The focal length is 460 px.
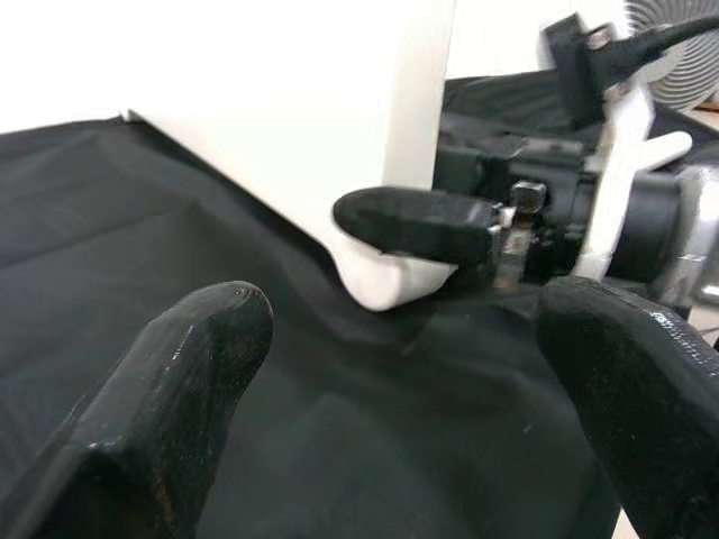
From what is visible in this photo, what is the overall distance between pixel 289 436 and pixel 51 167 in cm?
33.9

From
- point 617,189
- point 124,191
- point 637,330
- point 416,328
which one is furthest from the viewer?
point 124,191

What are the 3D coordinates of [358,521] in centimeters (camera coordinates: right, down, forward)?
(-0.2, 8.9, 15.9)

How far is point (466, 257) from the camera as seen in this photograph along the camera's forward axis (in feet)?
0.528

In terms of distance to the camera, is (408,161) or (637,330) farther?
(408,161)

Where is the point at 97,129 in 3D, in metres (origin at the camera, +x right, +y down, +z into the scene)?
(-0.262, -0.136, 0.444)

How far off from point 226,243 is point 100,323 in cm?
8.9

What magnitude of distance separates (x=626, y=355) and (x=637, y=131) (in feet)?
0.381

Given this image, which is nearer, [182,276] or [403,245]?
[403,245]

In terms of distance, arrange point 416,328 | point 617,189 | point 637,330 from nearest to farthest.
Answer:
point 637,330 → point 617,189 → point 416,328

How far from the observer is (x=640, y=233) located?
0.524 feet

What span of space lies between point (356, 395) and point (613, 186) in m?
0.132

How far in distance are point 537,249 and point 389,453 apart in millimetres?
98

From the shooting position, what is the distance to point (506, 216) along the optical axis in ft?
0.523

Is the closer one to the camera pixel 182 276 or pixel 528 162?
pixel 528 162

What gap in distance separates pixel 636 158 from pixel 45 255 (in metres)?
0.319

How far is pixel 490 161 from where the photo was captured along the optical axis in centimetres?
18.3

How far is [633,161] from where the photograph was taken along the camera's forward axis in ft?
0.508

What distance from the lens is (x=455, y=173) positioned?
0.638ft

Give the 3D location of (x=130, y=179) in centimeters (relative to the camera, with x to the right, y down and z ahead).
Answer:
(-18.8, -7.1, 36.5)

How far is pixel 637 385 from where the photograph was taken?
6.7cm

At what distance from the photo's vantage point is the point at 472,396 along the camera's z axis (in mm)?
204

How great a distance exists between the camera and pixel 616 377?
0.072 metres
